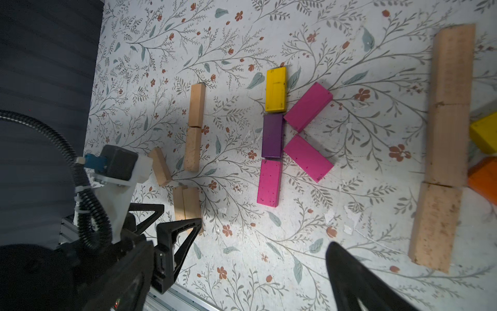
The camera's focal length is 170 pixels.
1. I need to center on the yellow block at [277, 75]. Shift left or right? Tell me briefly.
Right!
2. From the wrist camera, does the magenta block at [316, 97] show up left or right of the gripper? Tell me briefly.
Looks like right.
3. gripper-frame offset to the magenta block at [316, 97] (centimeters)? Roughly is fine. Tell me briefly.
It's 10 cm right, 5 cm up and 18 cm forward.
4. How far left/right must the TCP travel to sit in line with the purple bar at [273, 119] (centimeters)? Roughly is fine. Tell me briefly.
Roughly 5 cm right for the purple bar at [273, 119].
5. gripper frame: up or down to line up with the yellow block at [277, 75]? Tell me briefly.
Shift up.
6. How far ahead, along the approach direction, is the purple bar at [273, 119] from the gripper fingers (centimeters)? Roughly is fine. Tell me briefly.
I'd say 19 cm.
